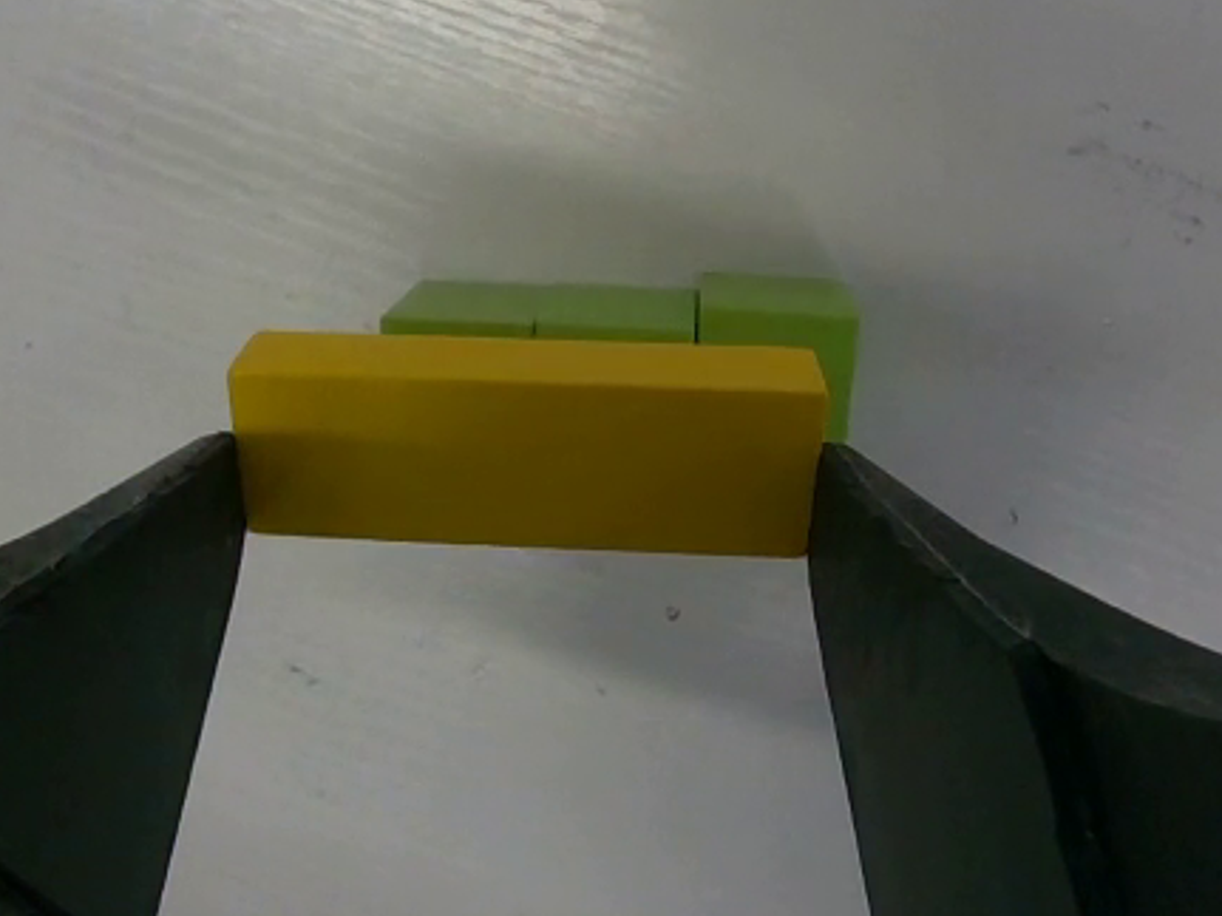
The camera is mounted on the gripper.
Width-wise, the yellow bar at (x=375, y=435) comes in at 2.6 cm.
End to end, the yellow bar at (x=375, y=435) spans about 7.3 cm.
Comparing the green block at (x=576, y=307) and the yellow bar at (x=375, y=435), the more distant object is the green block.
